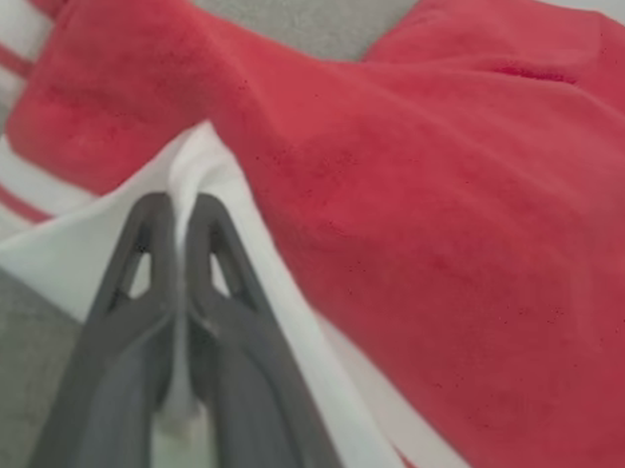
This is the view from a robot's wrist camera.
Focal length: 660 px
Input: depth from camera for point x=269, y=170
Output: 131 mm.
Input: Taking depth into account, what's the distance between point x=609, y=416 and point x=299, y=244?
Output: I'd say 105 mm.
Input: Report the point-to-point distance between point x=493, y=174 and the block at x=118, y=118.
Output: I don't see any block in this image.
